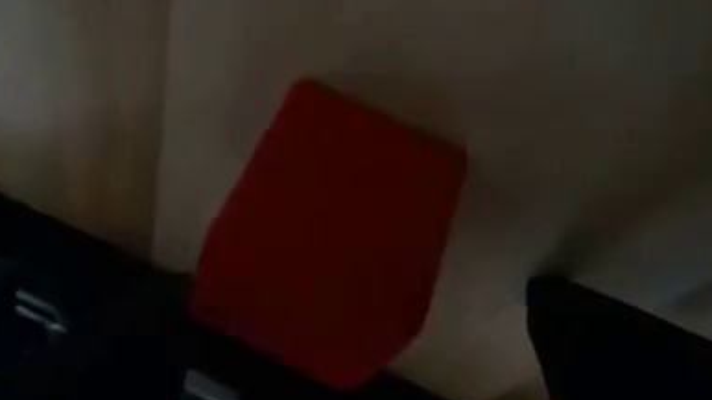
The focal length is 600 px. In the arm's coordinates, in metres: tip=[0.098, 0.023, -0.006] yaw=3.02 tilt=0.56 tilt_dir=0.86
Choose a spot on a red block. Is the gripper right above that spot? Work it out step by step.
Red block: pixel (331, 235)
Spot straight below the gripper: (387, 262)
Offset right in the picture ≈ -0.004 m
Offset up in the picture ≈ 0.033 m
Picture right, in the arm's axes = (cos(yaw), sin(yaw)) = (cos(3.02), sin(3.02)) = (-0.993, 0.121)
Picture up, in the arm's axes = (-sin(yaw), cos(yaw)) = (-0.121, -0.993)
Move = offset right × picture right + offset up × picture up = -0.004 × (-0.993, 0.121) + 0.033 × (-0.121, -0.993) = (0.000, -0.033) m
New position = tip + move = (0.098, 0.023) + (0.000, -0.033) = (0.098, -0.010) m
Distance to move = √(0.000² + (-0.033)²) = 0.033 m
Lined up (within 0.02 m)? 0.033 ≥ 0.02, so no
